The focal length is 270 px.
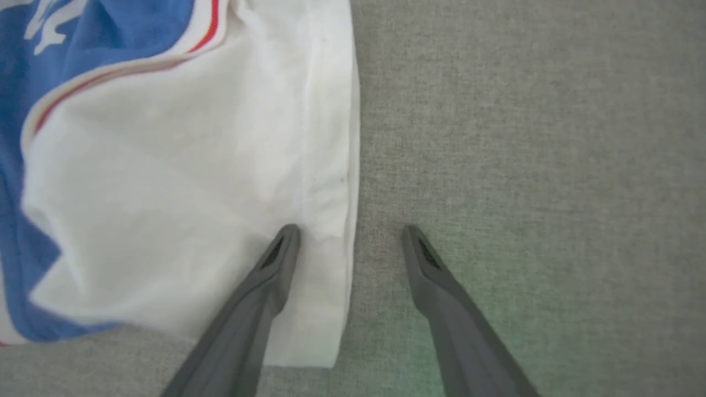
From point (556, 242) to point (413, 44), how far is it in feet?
0.30

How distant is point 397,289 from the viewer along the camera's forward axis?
3.78 inches

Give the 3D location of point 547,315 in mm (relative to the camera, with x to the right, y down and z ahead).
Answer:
(66, 40, 90)

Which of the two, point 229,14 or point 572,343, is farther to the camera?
point 229,14

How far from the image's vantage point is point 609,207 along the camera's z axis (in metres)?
0.09

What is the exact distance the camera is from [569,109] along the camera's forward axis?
100 mm

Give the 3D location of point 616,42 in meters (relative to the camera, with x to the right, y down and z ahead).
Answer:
(0.107, -0.062, 0.104)

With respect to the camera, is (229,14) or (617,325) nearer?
(617,325)

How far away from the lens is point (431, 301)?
76 millimetres

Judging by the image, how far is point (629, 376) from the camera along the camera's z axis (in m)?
0.09

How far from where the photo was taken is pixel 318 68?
0.328 ft

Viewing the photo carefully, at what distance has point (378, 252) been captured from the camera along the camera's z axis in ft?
0.32

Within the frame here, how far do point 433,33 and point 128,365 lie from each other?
0.18m

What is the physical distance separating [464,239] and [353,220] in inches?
1.56

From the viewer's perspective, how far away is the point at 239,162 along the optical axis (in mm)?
102

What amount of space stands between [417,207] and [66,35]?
17.9 centimetres

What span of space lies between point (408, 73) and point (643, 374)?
13.5cm

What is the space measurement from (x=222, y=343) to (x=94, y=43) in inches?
5.19

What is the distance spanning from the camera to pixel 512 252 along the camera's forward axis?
0.308 feet

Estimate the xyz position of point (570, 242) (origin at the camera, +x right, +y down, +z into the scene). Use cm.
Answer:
(7.6, 1.6, 9.2)
